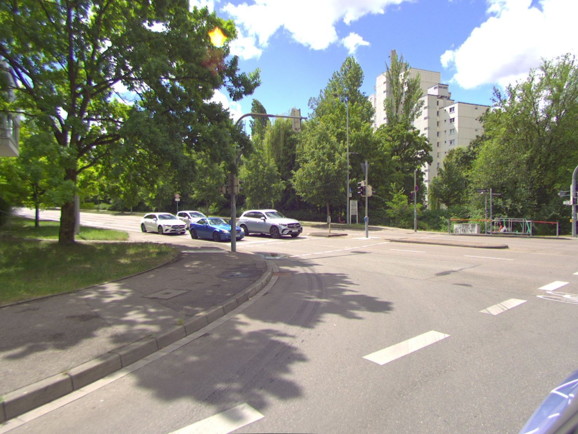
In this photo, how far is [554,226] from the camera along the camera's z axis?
1295 inches

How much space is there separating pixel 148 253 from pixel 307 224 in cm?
2125

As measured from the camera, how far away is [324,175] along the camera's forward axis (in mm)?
29188

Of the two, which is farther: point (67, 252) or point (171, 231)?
point (171, 231)

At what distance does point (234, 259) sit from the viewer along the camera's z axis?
10616 millimetres

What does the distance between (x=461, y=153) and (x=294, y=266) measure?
155 feet

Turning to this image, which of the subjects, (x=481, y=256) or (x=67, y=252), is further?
(x=481, y=256)

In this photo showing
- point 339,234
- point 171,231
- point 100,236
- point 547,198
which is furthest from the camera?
point 547,198

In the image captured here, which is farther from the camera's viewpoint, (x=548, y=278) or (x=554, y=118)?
(x=554, y=118)

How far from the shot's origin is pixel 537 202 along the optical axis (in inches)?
1396

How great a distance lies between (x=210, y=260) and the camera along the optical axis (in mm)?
10523

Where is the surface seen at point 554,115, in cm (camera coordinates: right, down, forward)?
(2323, -856, 3224)

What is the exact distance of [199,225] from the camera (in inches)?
824

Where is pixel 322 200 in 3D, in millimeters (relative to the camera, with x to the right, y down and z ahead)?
(3039, -1485, 32773)

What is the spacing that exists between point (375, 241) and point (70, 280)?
14155mm

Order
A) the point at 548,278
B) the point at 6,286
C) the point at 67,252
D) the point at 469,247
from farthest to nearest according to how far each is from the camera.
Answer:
the point at 469,247, the point at 67,252, the point at 548,278, the point at 6,286

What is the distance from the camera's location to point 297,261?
11.2 m

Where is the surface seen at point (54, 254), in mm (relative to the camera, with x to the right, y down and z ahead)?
(-6604, 1014, 9839)

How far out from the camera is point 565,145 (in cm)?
3215

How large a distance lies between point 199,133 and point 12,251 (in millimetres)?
6265

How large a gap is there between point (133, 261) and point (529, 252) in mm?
13893

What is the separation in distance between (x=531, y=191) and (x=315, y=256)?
31.5 m

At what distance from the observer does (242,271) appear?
28.3ft
